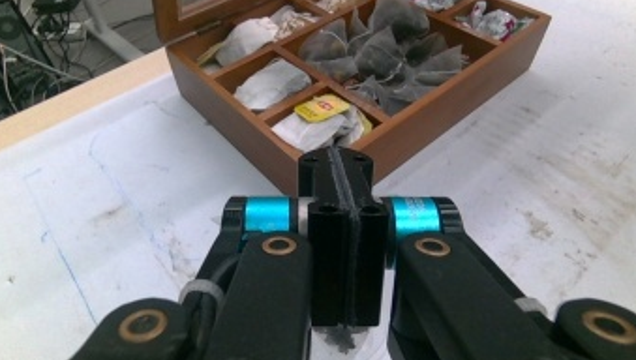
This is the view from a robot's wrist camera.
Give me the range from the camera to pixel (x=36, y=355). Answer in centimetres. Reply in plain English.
The z-distance from the camera to pixel (x=36, y=355) is 22 centimetres.
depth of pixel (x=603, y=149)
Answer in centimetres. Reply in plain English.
The z-distance from the camera to pixel (x=603, y=149) is 32 centimetres.
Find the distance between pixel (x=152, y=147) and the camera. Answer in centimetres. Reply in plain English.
Looking through the camera, pixel (x=152, y=147) is about 33 centimetres away.
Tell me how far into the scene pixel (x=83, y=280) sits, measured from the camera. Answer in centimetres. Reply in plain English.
The camera is separated from pixel (x=83, y=280) by 25 centimetres.
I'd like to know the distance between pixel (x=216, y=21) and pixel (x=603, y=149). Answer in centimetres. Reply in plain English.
Measured point to point, pixel (x=216, y=21) and pixel (x=603, y=149) are 33 centimetres apart.
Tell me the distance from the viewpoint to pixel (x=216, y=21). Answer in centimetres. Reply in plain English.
By my estimate, pixel (x=216, y=21) is 35 centimetres from the camera.
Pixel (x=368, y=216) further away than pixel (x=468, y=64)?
no
